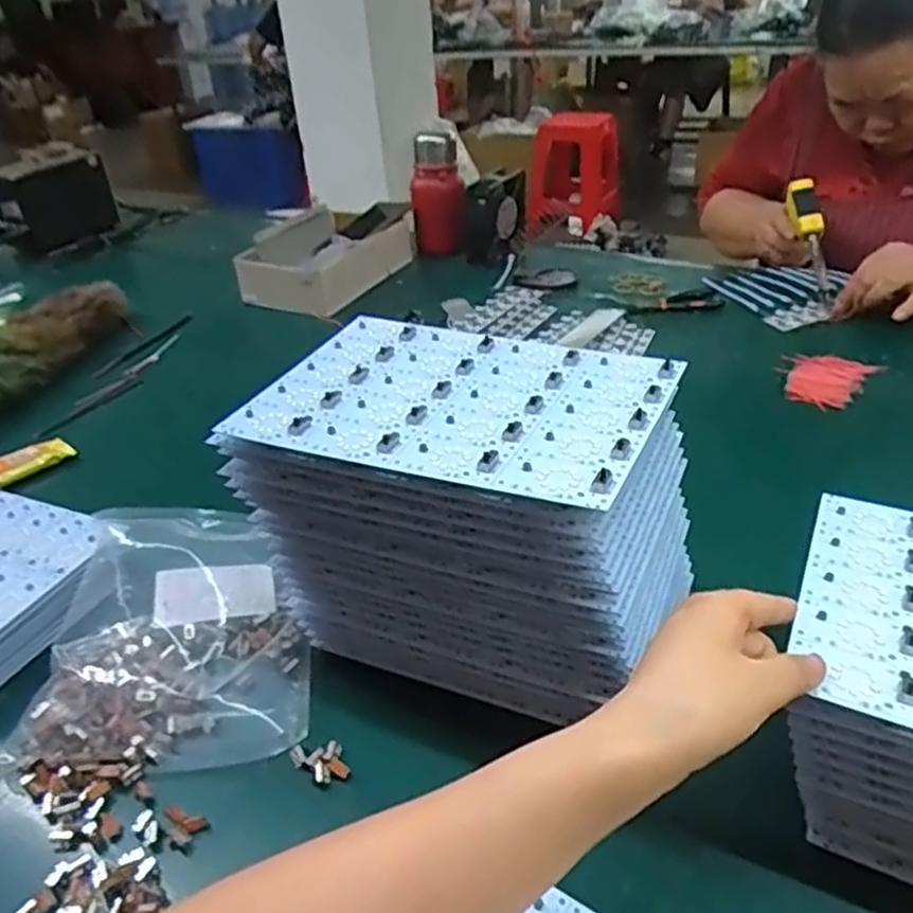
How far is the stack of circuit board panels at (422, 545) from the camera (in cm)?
49.9
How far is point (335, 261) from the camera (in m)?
1.058
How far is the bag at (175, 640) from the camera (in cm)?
54.5
